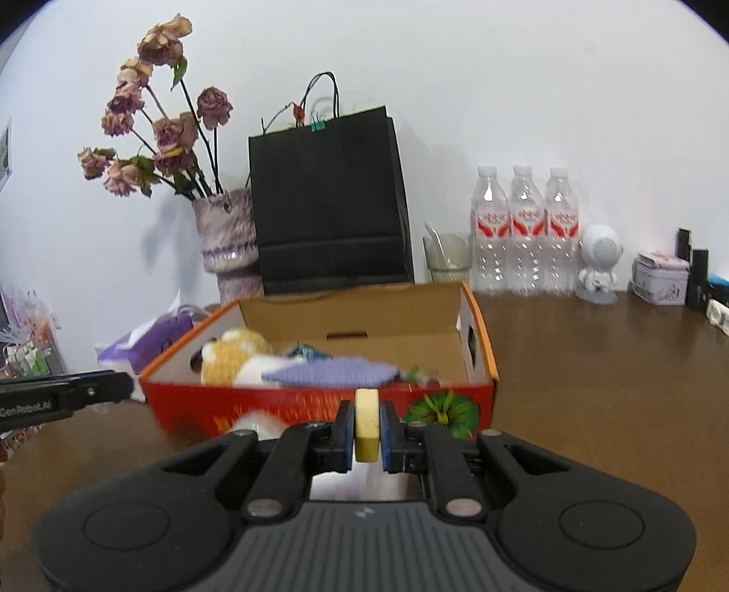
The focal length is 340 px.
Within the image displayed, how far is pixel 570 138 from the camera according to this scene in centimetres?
44.4

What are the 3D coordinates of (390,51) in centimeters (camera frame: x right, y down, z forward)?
(4.5, -49.5, 45.6)

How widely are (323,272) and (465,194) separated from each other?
0.283m

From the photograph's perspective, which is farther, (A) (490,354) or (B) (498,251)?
(B) (498,251)

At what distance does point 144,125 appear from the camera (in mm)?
616

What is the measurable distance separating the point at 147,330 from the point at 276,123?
0.418 metres

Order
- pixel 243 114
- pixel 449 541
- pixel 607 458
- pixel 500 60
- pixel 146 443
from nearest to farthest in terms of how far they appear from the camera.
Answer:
pixel 449 541 → pixel 607 458 → pixel 146 443 → pixel 500 60 → pixel 243 114

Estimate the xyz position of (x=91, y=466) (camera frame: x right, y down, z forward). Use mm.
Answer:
(-299, 152, 256)

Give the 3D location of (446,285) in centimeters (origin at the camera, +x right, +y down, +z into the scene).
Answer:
(10.3, -5.3, 42.1)

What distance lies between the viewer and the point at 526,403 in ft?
0.964

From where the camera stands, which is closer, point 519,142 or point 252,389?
point 252,389

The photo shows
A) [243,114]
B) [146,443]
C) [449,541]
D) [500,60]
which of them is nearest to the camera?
[449,541]

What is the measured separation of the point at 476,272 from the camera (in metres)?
0.554

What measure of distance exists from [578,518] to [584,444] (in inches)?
9.47

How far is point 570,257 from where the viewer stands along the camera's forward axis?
1.614 ft

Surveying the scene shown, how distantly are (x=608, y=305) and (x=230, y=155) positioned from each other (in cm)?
78.4

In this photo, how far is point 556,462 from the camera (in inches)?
2.65

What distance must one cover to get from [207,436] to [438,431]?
27.8 cm

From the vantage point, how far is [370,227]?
0.497 m

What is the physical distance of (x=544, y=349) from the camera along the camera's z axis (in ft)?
1.239

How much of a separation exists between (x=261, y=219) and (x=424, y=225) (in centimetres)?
28.8

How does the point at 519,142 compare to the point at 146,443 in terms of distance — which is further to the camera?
the point at 519,142

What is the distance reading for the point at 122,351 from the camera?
1.157 ft
